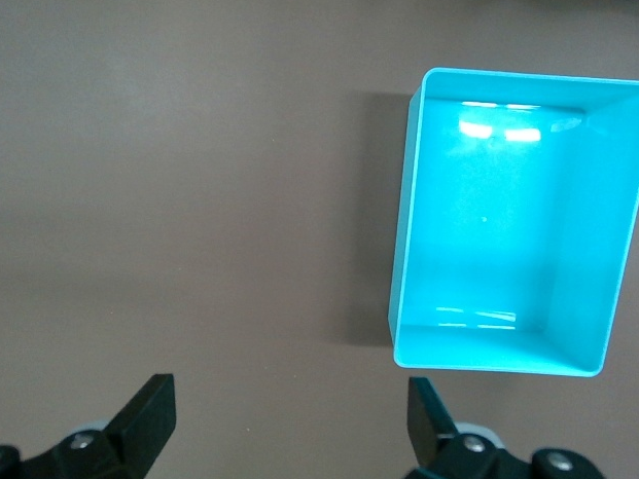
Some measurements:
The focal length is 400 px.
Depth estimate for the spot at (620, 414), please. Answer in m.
Roughly 0.567 m from the viewpoint.
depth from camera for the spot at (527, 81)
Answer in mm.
It's 397 mm away.
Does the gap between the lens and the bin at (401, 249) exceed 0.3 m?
Yes
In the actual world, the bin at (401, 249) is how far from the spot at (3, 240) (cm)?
Close to 51.6 cm.
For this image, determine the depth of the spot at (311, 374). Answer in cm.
Roughly 55.9 cm.
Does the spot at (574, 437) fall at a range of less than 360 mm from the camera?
No
